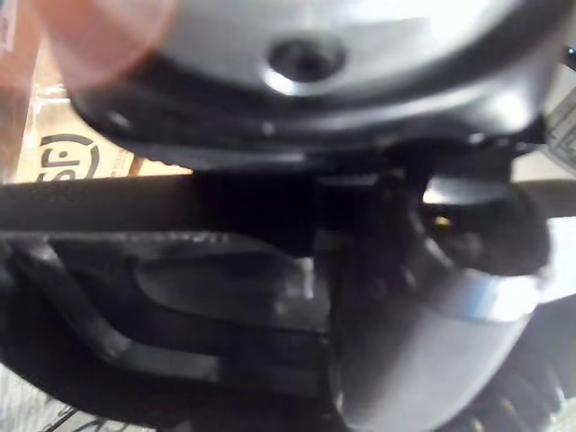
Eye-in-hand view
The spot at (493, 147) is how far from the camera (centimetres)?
approximately 5.5 cm
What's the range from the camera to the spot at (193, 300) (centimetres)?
approximately 9.4 cm
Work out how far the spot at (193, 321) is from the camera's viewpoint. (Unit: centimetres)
approximately 9.9 cm
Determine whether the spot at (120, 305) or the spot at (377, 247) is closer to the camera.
the spot at (377, 247)
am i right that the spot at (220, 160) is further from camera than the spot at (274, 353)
no
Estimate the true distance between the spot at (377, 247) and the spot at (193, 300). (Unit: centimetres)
approximately 6.6 cm
